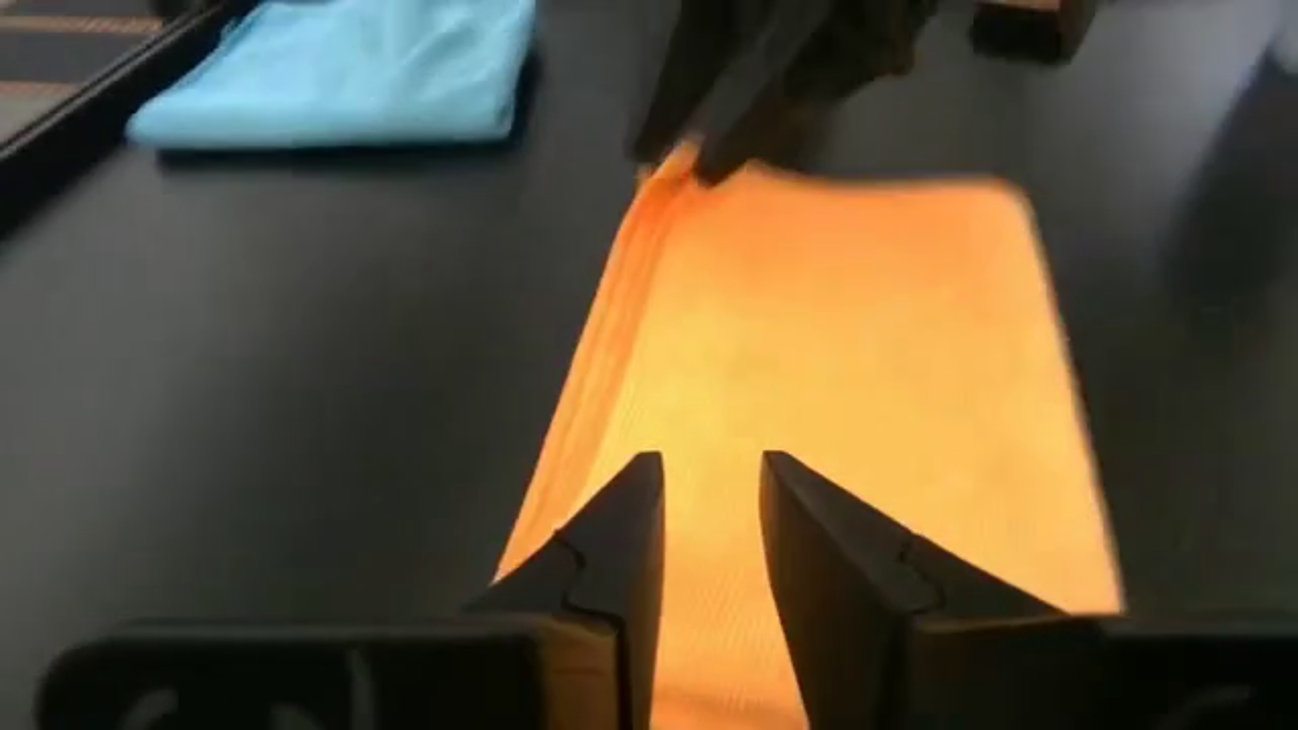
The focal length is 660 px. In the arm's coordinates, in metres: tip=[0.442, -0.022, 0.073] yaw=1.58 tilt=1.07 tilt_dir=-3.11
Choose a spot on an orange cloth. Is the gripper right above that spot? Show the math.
Orange cloth: at (822, 325)
Where the gripper would land: (713, 637)
Error right in the image ≈ 0.044 m
Error up in the image ≈ 0.103 m
Image right, in the arm's axes = (cos(yaw), sin(yaw)) = (cos(1.58), sin(1.58)) = (-0.009, 1.000)
Image up, in the arm's axes = (-sin(yaw), cos(yaw)) = (-1.000, -0.009)
Move = error right * image right + error up * image up = 0.044 * (-0.009, 1.000) + 0.103 * (-1.000, -0.009) = (-0.103, 0.043) m
Target = tip + move = (0.442, -0.022) + (-0.103, 0.043) = (0.339, 0.021) m
Distance to move = sqrt((-0.103)^2 + 0.043^2) = 0.112 m
Lined up (within 0.02 m)? 0.112 >= 0.02, so no
